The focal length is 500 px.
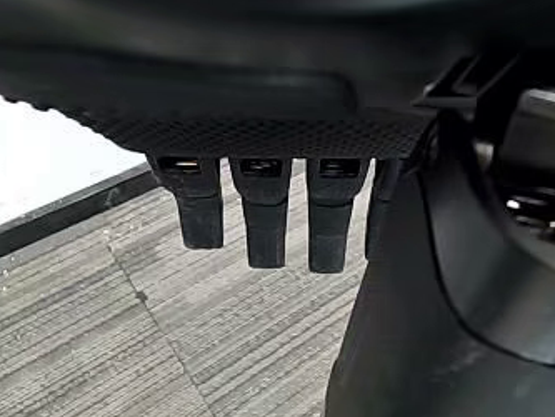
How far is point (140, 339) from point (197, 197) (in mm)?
471

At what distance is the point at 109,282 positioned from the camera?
0.579 m

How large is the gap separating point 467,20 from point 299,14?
0.016m

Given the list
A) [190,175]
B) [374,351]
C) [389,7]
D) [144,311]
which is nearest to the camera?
[389,7]

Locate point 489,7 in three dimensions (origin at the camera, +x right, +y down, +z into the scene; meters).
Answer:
(0.020, -0.019, 0.048)

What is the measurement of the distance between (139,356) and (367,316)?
54.1 cm

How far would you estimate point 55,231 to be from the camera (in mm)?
578

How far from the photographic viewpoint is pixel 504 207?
0.172 feet

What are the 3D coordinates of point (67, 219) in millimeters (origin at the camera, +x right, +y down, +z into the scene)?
(-230, 14, 578)

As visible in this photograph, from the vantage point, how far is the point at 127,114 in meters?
0.070

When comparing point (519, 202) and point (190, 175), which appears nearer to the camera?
point (519, 202)

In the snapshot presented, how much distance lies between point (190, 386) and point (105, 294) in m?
0.140

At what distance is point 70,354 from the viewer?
55.1 cm

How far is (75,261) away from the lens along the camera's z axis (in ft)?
1.897

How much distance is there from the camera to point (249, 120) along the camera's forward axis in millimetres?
73

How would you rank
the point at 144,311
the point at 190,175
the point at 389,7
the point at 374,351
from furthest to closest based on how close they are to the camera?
the point at 144,311 > the point at 190,175 > the point at 374,351 > the point at 389,7

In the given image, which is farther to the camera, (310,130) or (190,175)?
(190,175)

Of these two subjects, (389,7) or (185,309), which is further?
(185,309)

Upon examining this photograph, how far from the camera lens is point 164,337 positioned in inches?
22.68

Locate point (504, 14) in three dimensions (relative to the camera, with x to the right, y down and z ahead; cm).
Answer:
(2.2, -1.8, 4.8)

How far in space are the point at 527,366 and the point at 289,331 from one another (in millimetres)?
572

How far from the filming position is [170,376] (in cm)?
56.5
